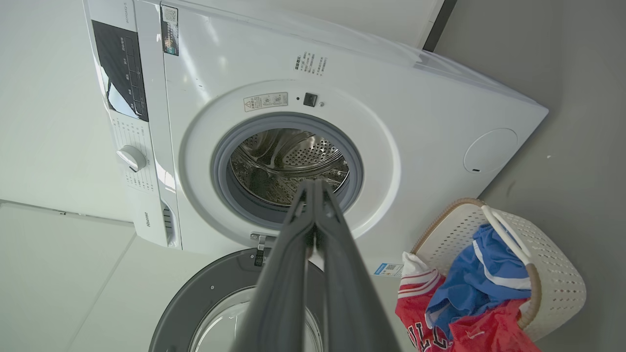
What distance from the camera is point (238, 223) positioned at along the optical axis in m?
0.641

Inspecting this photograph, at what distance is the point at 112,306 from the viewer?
1074 mm

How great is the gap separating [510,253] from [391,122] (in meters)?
0.323

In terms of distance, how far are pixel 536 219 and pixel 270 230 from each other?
1.964 ft

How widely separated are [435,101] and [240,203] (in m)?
0.482

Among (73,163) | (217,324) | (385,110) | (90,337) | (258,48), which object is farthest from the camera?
(73,163)

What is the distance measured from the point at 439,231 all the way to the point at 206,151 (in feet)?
1.779

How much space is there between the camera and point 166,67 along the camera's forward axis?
38.2 centimetres

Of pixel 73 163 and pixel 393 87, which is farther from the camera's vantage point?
pixel 73 163

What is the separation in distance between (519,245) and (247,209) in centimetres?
54.9

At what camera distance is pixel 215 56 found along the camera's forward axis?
37.0cm

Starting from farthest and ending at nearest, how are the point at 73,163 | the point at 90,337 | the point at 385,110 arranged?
the point at 73,163, the point at 90,337, the point at 385,110

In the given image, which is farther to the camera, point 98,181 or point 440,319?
point 98,181

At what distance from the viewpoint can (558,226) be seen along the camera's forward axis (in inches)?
16.84

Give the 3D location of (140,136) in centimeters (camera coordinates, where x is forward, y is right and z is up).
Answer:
(46.6, -33.0, 7.4)

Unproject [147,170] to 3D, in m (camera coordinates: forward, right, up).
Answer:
(0.516, -0.349, 0.008)

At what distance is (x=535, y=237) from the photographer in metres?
0.394

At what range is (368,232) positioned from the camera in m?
0.643

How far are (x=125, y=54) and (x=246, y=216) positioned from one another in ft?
1.354

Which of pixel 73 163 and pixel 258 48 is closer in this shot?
pixel 258 48

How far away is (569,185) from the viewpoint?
0.421 meters

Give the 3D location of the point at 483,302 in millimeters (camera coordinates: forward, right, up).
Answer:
(471, 348, -258)

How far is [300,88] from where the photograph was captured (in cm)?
41.9
